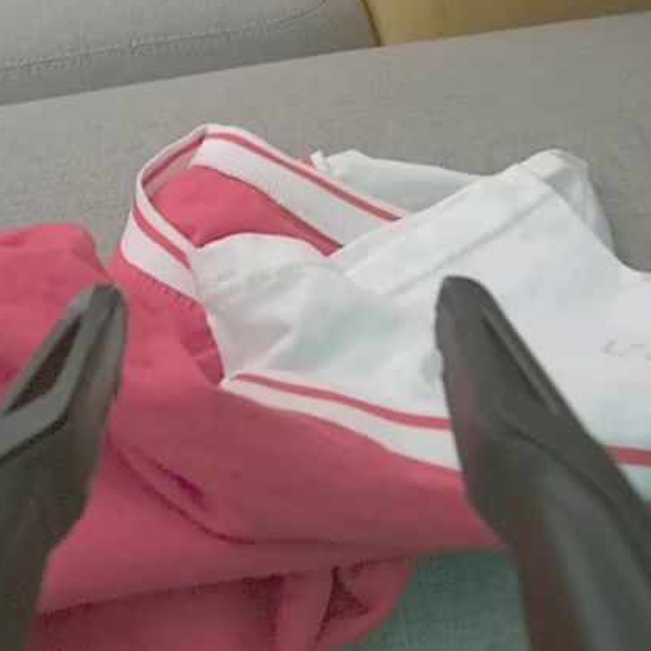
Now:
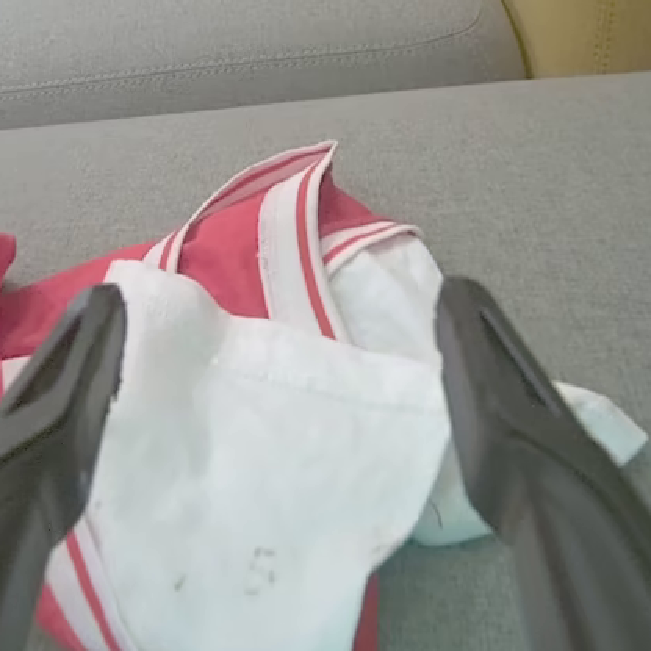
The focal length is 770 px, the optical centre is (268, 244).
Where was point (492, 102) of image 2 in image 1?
[322, 68]
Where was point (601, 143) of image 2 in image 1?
[417, 97]
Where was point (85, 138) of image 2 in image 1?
out of view
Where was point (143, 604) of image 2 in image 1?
out of view
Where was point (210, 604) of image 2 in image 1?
hidden
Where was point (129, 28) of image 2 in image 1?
out of view
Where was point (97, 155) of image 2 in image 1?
out of view
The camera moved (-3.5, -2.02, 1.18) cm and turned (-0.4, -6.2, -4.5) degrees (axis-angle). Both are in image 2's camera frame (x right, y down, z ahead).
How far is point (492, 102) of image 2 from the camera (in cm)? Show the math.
Same point in image 1: (322, 68)
Lens distortion: small
Corrected for the turn = (322, 68) rotated by (0.4, 6.2, 4.5) degrees = (421, 68)
Disparity in x = 421 - 492 = -71 px
Pixels from centre = 421 - 268 = 153 px
Depth = (focal length * move right - pixels from centre * move ahead) / disparity = (770 * (-3.5) - 153 * 1.18) / (-71) = (-2695 - 180.54) / (-71) = -2875.54 / (-71) = 40.5 cm
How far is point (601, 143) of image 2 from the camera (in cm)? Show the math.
Same point in image 1: (417, 97)
Lens distortion: small
Corrected for the turn = (417, 97) rotated by (0.4, 6.2, 4.5) degrees = (518, 103)
Disparity in x = 518 - 601 = -83 px
Pixels from centre = 518 - 268 = 250 px
Depth = (focal length * move right - pixels from centre * move ahead) / disparity = (770 * (-3.5) - 250 * 1.18) / (-83) = (-2695 - 295) / (-83) = -2990 / (-83) = 36.0 cm
